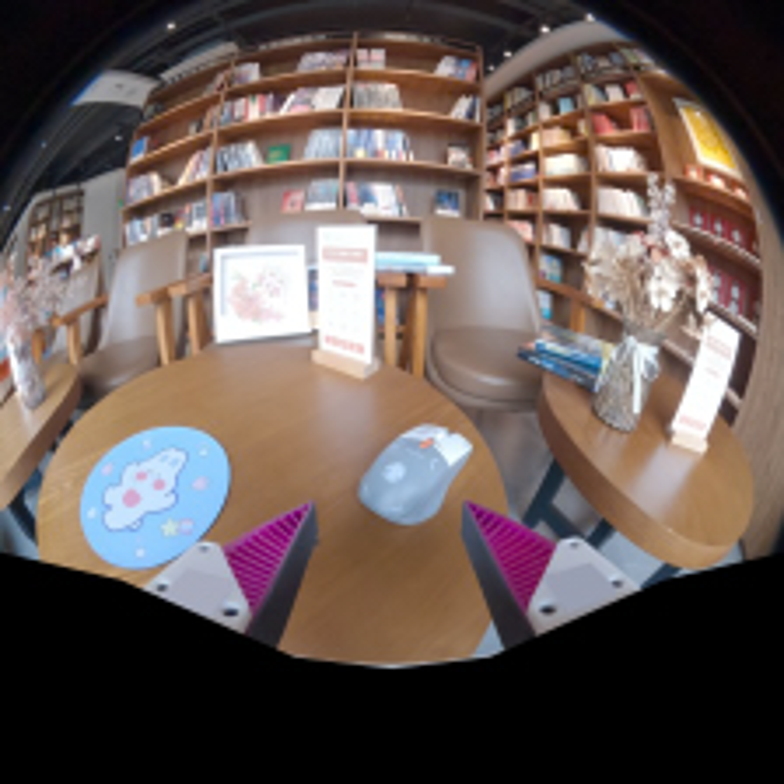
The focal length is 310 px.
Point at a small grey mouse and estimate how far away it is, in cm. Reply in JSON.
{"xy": [411, 481], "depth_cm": 23.1}
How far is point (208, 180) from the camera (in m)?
1.293
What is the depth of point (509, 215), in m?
2.987
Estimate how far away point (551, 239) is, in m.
2.266
